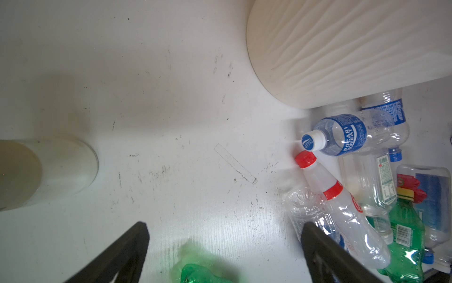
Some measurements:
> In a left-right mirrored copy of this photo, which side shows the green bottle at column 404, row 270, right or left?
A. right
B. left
B
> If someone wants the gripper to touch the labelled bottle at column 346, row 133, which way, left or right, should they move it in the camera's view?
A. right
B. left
A
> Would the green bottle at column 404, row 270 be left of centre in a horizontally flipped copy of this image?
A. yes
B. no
A
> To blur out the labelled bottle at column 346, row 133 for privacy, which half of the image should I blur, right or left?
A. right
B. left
A
